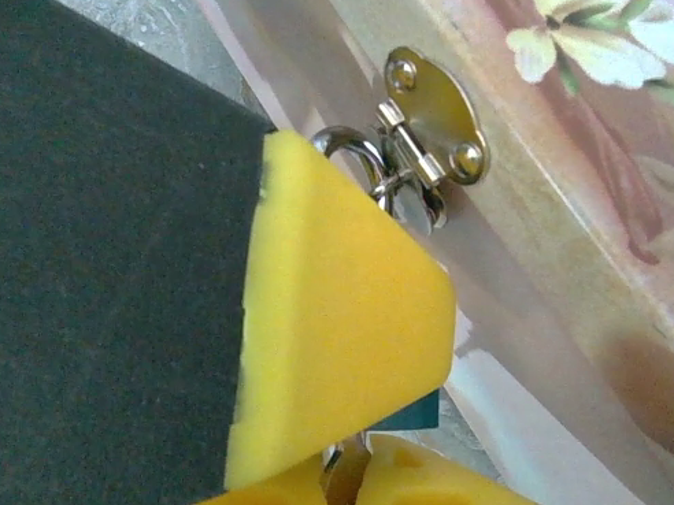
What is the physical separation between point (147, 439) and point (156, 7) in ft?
0.704

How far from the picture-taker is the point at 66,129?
51mm

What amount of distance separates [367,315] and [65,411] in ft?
0.107

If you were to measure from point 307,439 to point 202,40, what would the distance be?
197 millimetres

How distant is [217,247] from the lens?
5.4 cm

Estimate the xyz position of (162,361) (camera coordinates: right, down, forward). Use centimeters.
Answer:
(-1.6, 1.0, 5.0)

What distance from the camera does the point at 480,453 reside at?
0.177 m

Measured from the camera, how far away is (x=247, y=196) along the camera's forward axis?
0.187ft

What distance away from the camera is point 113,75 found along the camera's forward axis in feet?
0.176

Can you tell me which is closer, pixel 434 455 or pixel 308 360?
pixel 308 360

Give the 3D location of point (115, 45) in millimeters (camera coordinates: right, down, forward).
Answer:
(-22, -21, 54)

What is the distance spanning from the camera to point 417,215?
10.0 cm

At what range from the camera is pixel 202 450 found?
5.1 centimetres

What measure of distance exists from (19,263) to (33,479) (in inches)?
0.73

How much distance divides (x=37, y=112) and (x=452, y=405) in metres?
0.161

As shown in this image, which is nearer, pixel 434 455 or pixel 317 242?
pixel 317 242

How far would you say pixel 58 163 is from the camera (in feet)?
0.164

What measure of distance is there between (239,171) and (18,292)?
0.024 meters

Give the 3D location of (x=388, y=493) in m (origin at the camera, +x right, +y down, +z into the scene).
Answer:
(0.007, 0.032, 0.071)

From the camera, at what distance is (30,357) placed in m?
0.046

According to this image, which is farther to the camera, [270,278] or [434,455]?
[434,455]
